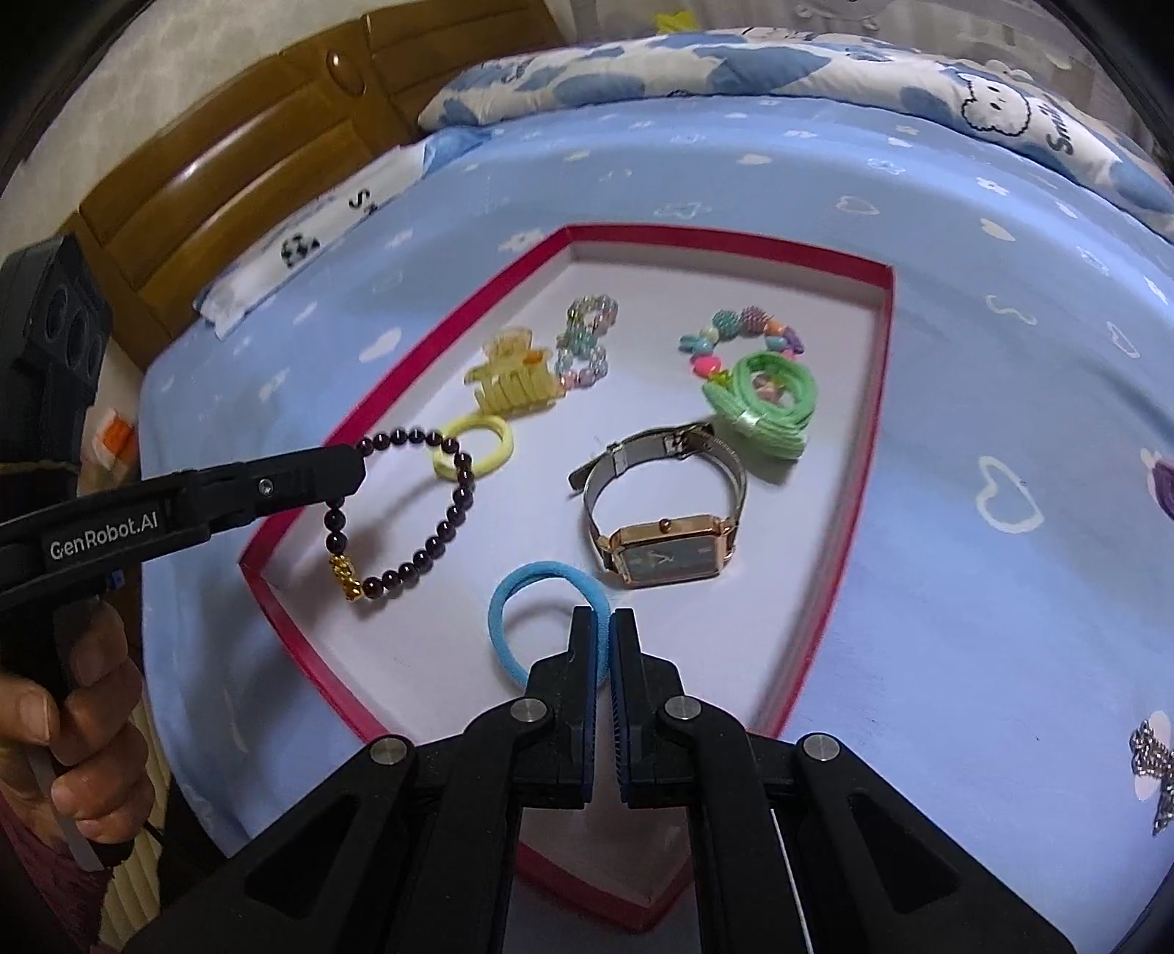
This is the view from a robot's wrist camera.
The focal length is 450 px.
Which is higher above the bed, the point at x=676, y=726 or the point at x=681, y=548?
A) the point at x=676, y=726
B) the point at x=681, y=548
A) the point at x=676, y=726
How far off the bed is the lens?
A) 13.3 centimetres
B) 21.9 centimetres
A) 13.3 centimetres
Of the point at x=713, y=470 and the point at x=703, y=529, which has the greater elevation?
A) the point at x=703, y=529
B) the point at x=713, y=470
A) the point at x=703, y=529
